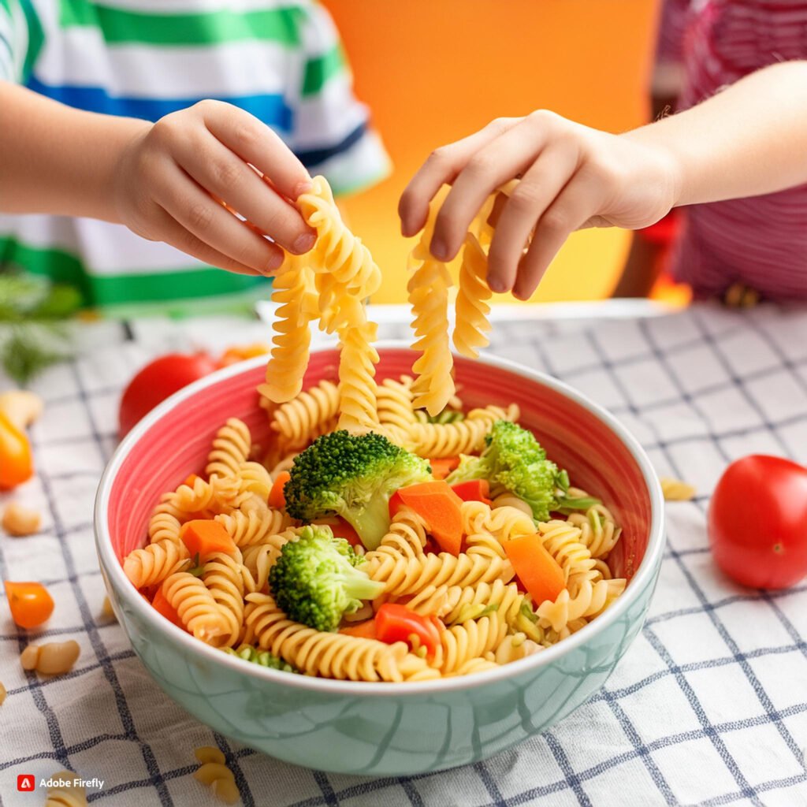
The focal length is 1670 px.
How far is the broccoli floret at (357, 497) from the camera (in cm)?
65.6
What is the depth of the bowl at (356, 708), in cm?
59.9
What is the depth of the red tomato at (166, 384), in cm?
79.1
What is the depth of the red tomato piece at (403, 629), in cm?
61.9
